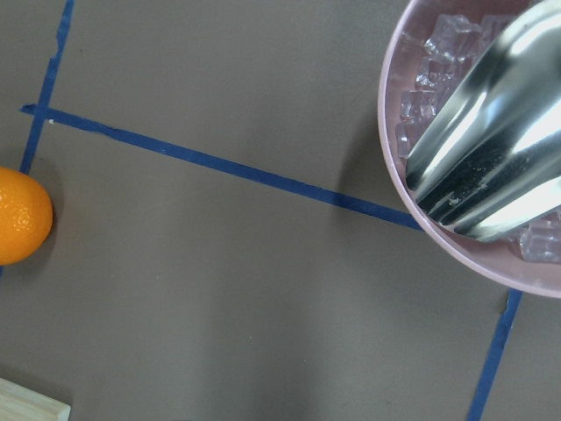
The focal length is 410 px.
Identify whichever of the point at column 188, row 161 and the point at column 443, row 227 lies farther from the camera.
=> The point at column 188, row 161.
please estimate depth for the point at column 539, row 224
=> 0.253 m.
How far are the point at column 465, row 111 and the point at column 78, row 363 from each other?
=> 0.352 m.
Report the point-to-point distance between the point at column 485, row 321 and the point at column 188, row 161.
=> 0.262 m.
What's the range from the camera to the point at column 369, row 247?
=> 0.314 m.
